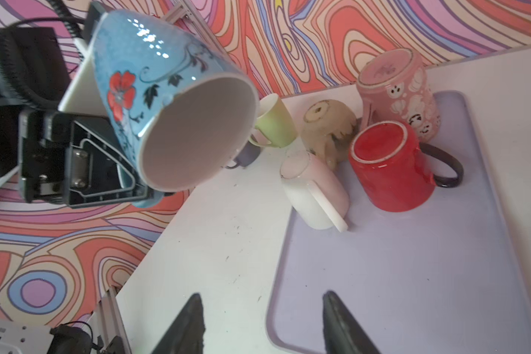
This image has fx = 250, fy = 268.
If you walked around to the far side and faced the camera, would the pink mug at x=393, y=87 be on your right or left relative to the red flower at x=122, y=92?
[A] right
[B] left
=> [B] left
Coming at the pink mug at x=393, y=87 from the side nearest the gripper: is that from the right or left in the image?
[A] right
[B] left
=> [B] left
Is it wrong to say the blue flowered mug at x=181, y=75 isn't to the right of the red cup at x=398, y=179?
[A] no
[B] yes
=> [A] no
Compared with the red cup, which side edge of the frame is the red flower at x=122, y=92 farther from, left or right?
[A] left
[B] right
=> [B] right
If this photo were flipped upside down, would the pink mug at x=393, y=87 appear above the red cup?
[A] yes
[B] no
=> [B] no
